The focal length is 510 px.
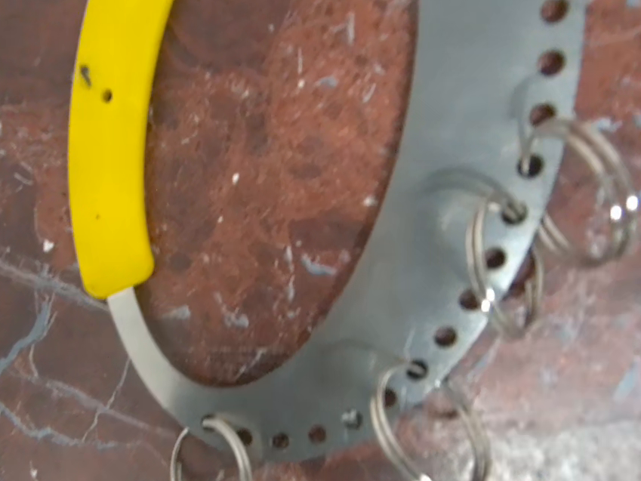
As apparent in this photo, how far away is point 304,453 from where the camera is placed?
0.112 metres

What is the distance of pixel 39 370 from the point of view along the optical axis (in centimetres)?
11.4

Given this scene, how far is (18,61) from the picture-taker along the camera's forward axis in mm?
108

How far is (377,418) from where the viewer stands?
0.112 m

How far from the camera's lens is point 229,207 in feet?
0.362

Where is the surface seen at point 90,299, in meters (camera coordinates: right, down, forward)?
(-0.055, 0.013, 0.113)

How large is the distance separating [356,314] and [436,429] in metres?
0.028

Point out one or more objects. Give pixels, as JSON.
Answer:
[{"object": "keyring", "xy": [485, 28]}, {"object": "wire split ring", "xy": [211, 479]}]

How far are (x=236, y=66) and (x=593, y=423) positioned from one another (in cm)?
9.5

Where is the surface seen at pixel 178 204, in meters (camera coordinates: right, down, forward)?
(-0.032, -0.008, 0.110)

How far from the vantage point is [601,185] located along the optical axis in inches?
4.28

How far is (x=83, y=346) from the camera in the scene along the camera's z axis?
11.4cm

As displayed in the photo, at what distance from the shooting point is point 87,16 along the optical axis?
101mm

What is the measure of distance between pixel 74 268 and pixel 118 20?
0.173 ft

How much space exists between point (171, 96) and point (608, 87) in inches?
3.12
